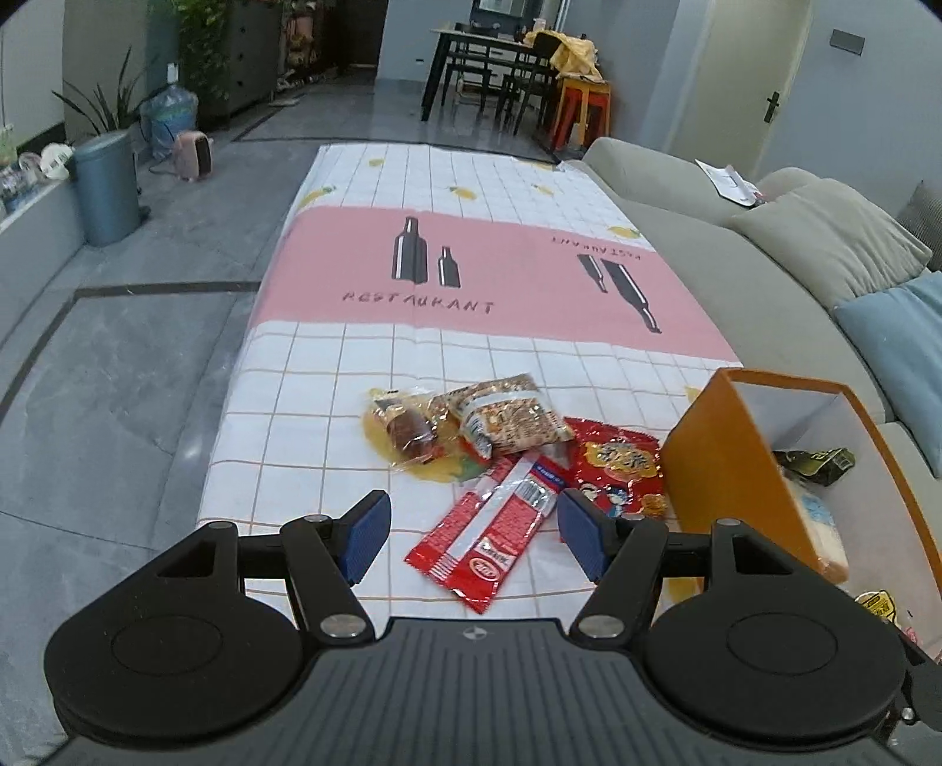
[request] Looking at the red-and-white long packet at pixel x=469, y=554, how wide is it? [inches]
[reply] approx. 2.1 inches
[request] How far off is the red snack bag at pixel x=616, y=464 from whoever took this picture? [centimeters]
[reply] approx. 32.3 centimeters
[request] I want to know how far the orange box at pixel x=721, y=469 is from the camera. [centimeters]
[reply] approx. 27.8 centimeters
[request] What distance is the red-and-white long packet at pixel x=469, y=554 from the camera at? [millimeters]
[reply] approx. 270 millimeters
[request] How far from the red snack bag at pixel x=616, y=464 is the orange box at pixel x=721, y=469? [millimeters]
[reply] approx. 82 millimeters
